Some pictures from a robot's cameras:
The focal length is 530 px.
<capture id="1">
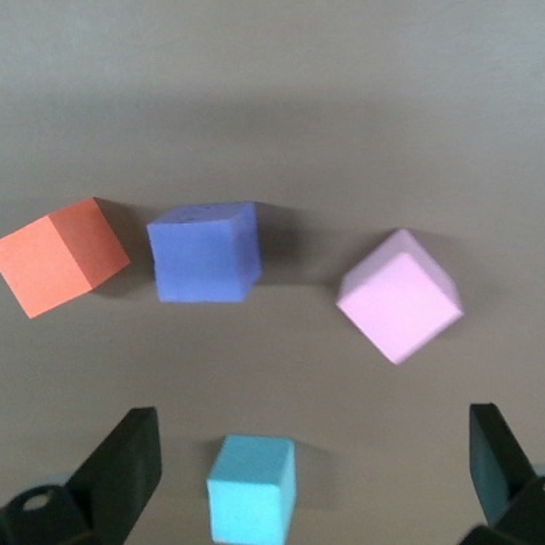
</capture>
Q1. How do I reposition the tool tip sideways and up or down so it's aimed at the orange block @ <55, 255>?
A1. Left: 19.9 cm, up: 1.0 cm

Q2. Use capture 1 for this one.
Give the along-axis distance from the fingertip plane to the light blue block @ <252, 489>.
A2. 22.9 cm

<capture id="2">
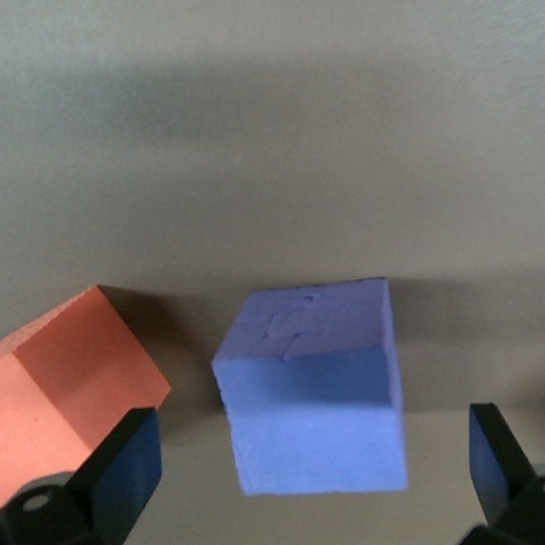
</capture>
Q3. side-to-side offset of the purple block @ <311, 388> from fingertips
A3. Left: 0.2 cm

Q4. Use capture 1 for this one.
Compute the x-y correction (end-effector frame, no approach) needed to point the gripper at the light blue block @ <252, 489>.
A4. Left: 6.4 cm, down: 17.9 cm

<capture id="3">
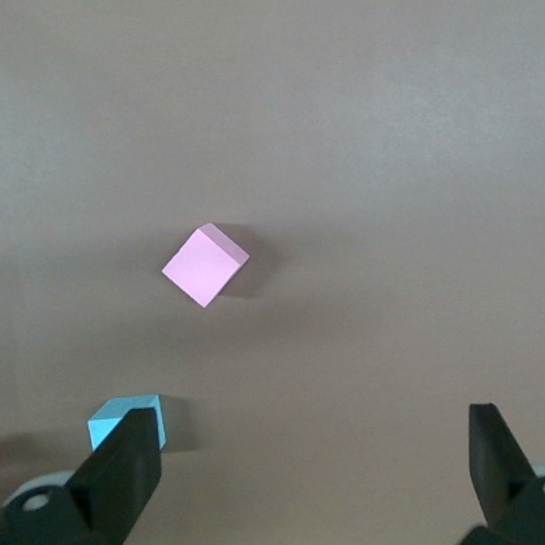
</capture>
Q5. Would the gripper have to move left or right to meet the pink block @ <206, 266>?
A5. Left

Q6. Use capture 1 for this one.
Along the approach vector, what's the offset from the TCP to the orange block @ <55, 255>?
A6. 21.6 cm

